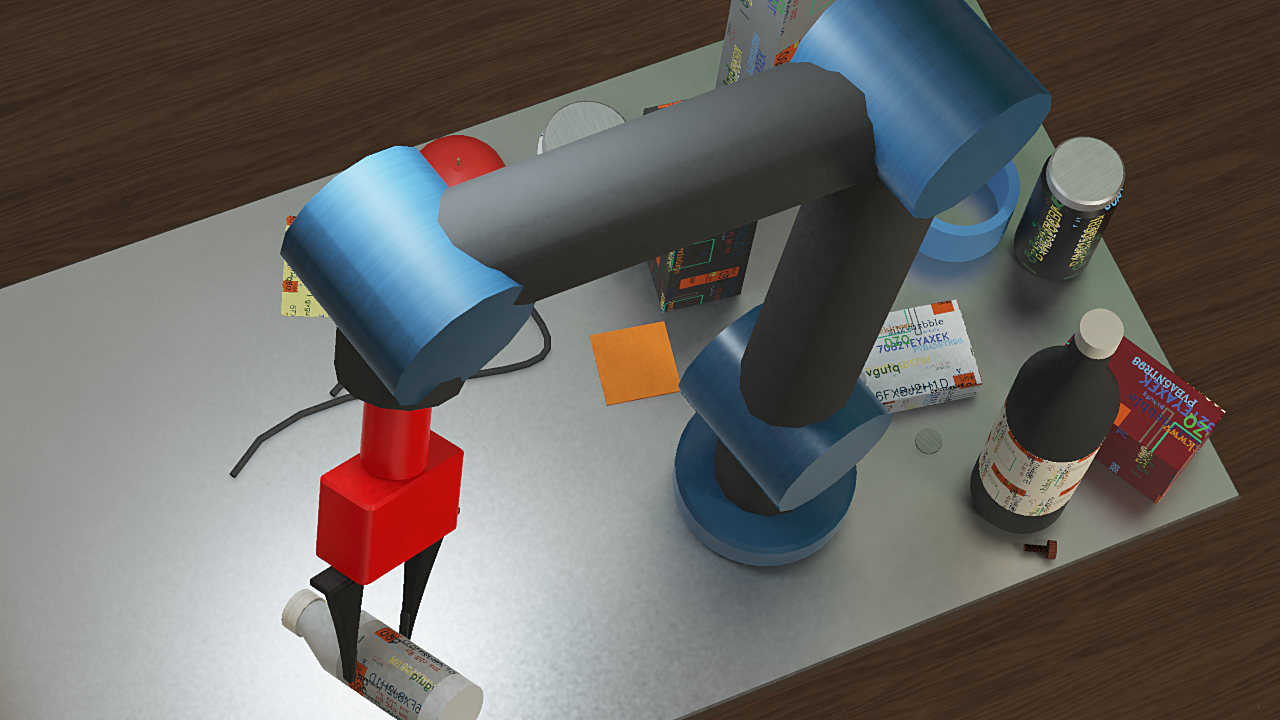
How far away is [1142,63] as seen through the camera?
3.101m

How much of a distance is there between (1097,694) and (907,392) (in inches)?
27.42

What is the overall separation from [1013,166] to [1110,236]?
0.746m

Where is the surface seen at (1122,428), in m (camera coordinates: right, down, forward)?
(0.362, 0.051, 2.188)

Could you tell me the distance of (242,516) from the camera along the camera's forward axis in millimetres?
2191

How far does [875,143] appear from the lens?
167.6 centimetres

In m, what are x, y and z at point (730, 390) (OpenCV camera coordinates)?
(0.063, 0.021, 2.046)

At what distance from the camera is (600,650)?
2168 millimetres

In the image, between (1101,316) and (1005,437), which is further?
(1005,437)

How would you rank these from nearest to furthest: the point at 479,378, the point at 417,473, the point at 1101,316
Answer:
the point at 417,473, the point at 1101,316, the point at 479,378

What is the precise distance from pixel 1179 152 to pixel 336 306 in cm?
155.9

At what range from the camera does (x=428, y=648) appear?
2.160 metres

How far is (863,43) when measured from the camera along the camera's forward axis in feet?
5.460

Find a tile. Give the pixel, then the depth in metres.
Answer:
(635, 363), 2.259 metres

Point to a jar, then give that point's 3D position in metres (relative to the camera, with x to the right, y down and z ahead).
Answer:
[1069,208], at (0.324, -0.114, 2.202)

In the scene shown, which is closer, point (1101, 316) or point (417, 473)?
point (417, 473)

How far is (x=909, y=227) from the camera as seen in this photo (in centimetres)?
177.9

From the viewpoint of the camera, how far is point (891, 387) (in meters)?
2.238

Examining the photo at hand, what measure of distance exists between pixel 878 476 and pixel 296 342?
45.9cm
